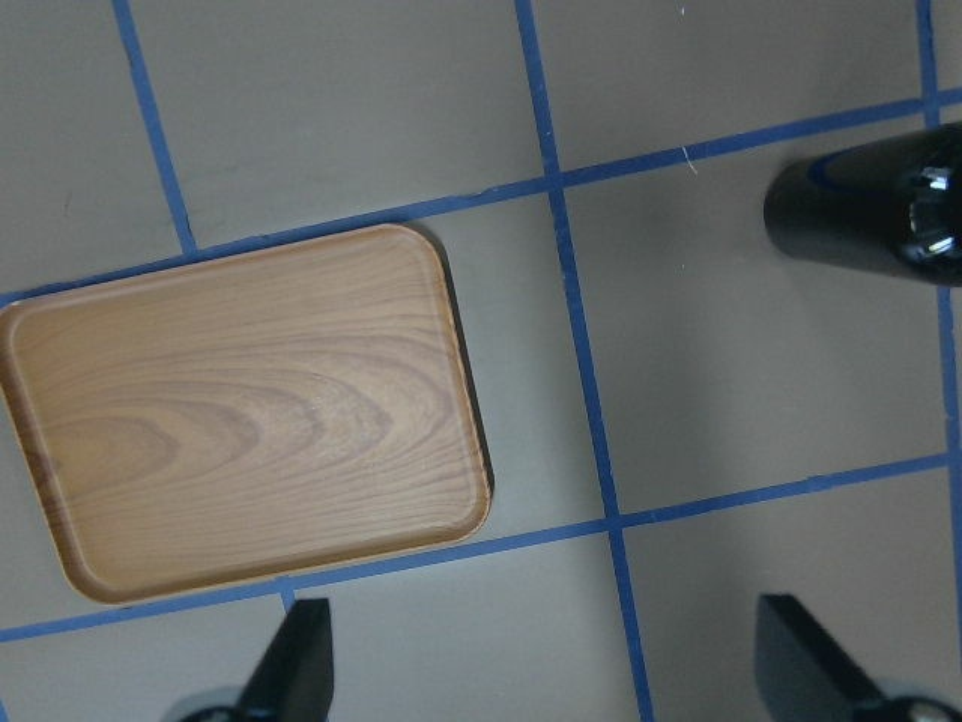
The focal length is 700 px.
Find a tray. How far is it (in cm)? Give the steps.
Location: (251, 414)
Opposite edges: (29, 463), (467, 373)
Size in the image = sqrt((467 - 29)^2 + (463 - 373)^2) = 447 px
Physical size ≈ 31.1 cm
Depth = focal length * physical size / size in the image = 700 * 31.1 / 447 = 48.7 cm
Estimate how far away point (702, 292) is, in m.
0.46
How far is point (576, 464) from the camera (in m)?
0.48
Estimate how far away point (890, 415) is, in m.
0.48
